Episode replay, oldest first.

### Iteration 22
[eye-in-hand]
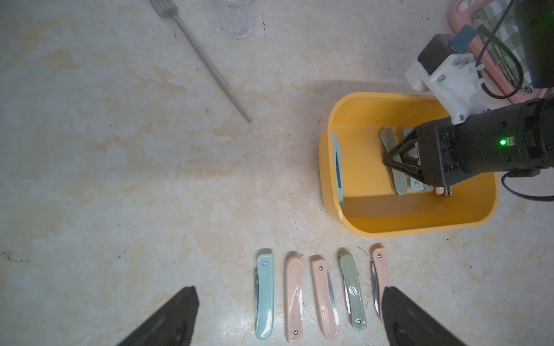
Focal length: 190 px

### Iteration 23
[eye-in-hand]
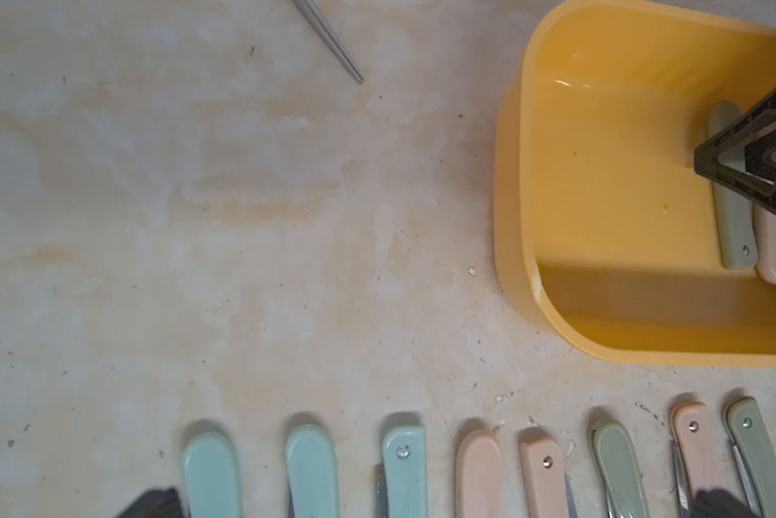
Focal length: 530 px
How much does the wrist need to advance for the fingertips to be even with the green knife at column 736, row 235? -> Approx. 210 mm
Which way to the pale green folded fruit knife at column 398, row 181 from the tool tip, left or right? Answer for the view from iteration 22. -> Right
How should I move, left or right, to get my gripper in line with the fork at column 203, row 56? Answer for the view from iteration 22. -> Left
